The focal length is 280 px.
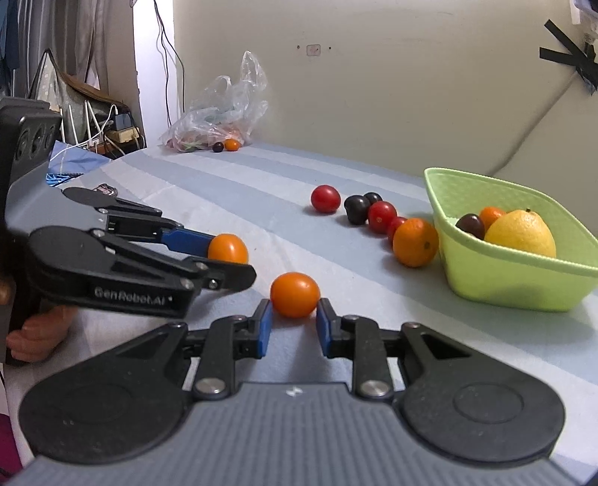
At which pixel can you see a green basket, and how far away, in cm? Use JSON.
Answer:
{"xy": [497, 273], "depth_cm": 14.1}

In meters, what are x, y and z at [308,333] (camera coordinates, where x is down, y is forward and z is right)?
(0.048, 0.157, 0.008)

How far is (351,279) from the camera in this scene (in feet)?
0.66

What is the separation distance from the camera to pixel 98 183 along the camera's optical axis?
476 mm

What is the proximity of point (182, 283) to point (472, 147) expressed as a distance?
0.45 m

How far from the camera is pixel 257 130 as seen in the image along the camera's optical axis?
2.167ft

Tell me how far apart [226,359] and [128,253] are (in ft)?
0.30

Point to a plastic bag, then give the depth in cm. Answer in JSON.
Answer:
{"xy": [220, 112], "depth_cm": 57.9}

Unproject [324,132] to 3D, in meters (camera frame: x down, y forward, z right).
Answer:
(-0.241, 0.540, 0.064)

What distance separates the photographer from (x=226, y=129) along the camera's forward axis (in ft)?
1.93

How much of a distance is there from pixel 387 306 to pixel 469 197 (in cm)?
18.6

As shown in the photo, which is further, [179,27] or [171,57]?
[171,57]

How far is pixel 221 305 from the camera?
0.602 feet

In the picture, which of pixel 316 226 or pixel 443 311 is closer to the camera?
pixel 443 311

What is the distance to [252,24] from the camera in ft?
1.68

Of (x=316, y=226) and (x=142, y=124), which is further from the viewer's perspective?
(x=142, y=124)

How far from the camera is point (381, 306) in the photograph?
0.17 m

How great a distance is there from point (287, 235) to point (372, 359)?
193 millimetres

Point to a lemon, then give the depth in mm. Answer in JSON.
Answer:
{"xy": [521, 234], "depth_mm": 144}

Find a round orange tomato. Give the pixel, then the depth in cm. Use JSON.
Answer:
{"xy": [295, 294], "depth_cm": 14.9}

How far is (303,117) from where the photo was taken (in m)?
0.56
